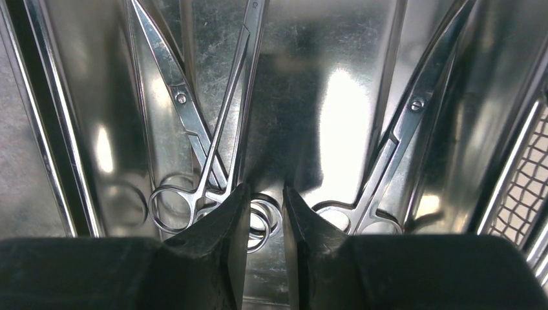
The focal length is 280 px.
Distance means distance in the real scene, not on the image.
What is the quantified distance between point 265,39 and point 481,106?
9.2 centimetres

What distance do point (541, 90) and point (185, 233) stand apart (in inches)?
4.36

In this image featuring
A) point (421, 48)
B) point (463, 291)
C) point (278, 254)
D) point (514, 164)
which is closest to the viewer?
point (463, 291)

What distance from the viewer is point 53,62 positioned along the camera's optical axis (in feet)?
0.33

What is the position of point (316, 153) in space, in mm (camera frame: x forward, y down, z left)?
(144, -3, -23)

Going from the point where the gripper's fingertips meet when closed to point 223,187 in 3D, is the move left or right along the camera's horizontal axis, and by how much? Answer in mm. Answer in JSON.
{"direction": "left", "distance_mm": 23}

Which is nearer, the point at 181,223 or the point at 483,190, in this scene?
the point at 483,190

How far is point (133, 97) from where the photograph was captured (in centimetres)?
13.7

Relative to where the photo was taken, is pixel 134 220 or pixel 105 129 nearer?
pixel 105 129

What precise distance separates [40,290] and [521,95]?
0.12 metres

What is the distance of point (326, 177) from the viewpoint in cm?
14.9

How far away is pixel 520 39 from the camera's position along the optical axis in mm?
89

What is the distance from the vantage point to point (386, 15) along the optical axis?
11.6 cm

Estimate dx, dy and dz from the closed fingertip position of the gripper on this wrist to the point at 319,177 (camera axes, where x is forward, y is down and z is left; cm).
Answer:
(0.0, -0.8, -2.9)

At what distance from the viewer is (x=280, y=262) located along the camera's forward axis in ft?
0.58

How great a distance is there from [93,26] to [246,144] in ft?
0.28

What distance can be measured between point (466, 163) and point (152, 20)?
14.9cm

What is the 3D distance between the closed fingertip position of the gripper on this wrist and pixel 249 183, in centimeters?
1.1

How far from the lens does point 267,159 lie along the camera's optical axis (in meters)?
0.15

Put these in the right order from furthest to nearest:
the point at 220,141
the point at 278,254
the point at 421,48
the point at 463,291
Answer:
the point at 278,254, the point at 220,141, the point at 421,48, the point at 463,291

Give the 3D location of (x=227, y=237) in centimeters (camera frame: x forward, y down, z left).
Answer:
(8.0, 2.2, 1.2)

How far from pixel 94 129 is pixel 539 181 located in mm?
166

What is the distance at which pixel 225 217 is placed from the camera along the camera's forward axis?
9.7 centimetres

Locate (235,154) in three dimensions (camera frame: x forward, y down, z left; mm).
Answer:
(145, -2, 18)

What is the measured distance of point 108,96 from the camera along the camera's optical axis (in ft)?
0.42

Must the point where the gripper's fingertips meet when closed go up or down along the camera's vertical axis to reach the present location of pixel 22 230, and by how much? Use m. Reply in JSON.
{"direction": "down", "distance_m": 0.028}
